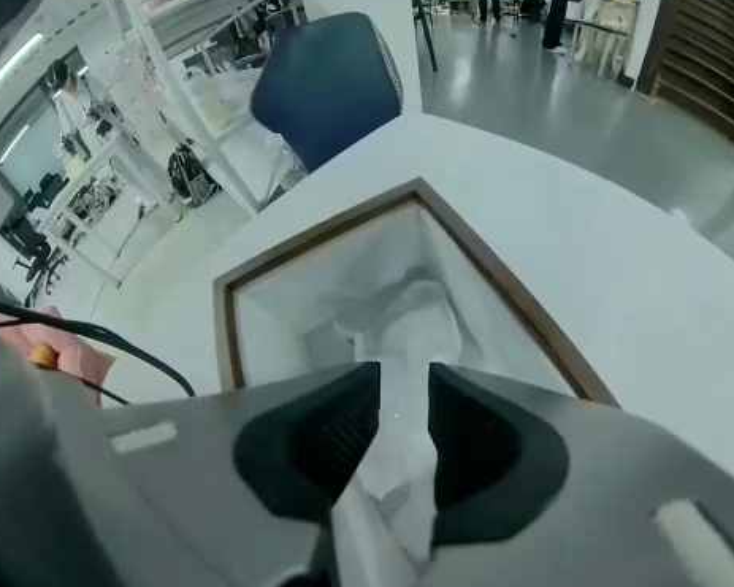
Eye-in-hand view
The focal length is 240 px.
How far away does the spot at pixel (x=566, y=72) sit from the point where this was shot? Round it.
0.98 m.
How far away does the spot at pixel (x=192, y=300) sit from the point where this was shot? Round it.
0.25 m.
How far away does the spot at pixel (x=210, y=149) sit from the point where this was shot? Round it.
0.60 m.
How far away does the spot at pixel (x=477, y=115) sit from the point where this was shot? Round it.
1.03 m.
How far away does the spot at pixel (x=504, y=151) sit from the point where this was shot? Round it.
0.22 m.
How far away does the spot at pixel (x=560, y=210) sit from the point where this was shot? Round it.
0.17 m.
